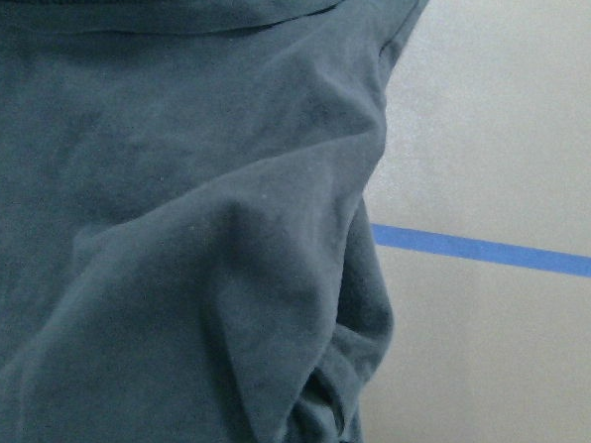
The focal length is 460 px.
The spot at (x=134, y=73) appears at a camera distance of 8 inches.
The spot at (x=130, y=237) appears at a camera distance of 6 inches.
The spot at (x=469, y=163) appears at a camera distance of 9 inches.
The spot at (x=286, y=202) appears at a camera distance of 6 inches.
